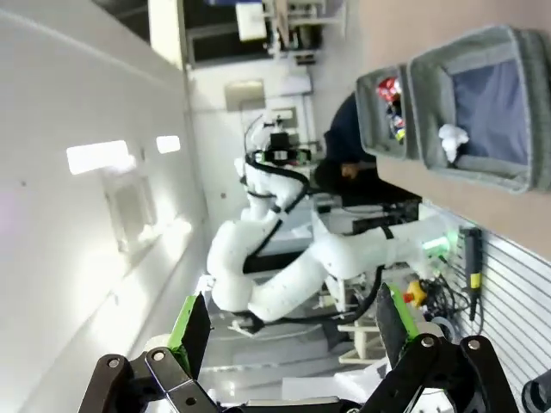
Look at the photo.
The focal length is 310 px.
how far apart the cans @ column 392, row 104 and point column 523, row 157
Approx. 40.7 centimeters
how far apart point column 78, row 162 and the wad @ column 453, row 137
Approx. 238.0 centimeters
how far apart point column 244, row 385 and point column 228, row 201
Approx. 328.3 centimeters
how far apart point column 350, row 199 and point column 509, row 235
Approx. 158.0 centimeters
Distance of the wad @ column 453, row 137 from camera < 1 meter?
Yes
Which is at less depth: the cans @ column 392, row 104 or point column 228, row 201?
The cans @ column 392, row 104
